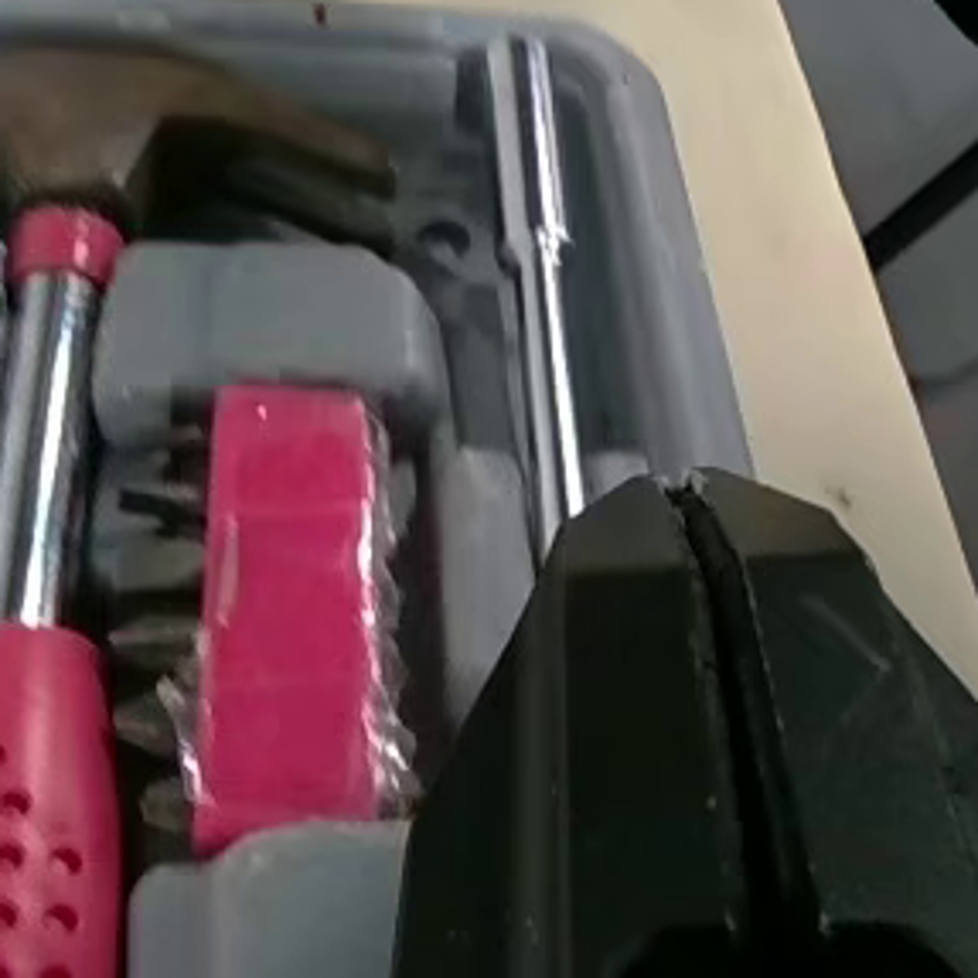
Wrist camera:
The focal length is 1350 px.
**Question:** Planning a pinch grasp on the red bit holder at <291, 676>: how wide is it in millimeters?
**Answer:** 16 mm

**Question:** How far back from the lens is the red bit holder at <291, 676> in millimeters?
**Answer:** 120 mm

